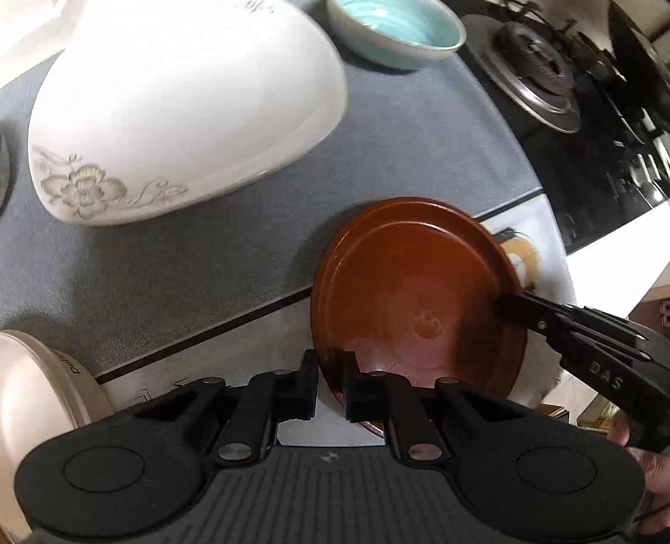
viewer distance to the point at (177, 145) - 17.1 centimeters
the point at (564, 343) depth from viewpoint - 13.5 centimeters
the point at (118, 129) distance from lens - 16.4 centimeters
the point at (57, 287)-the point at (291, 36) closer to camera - the point at (57, 287)
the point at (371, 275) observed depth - 17.1 centimeters
